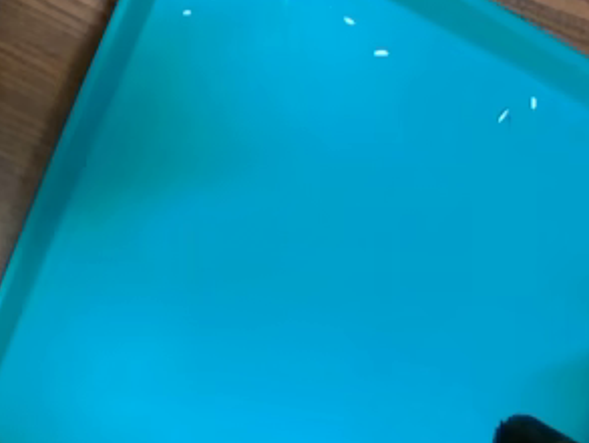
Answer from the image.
camera depth of the point at (1, 321): 28.0 cm
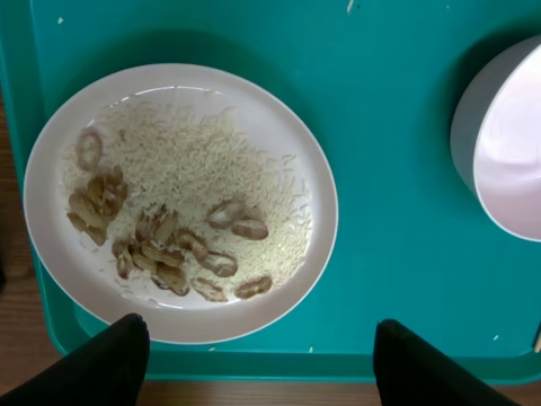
camera depth of the point at (535, 81): 21.7 cm
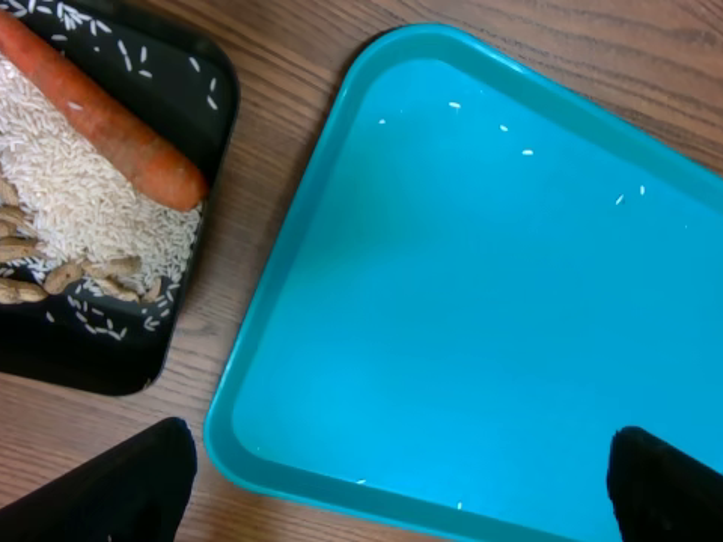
camera depth of the point at (357, 116): 26.8 cm
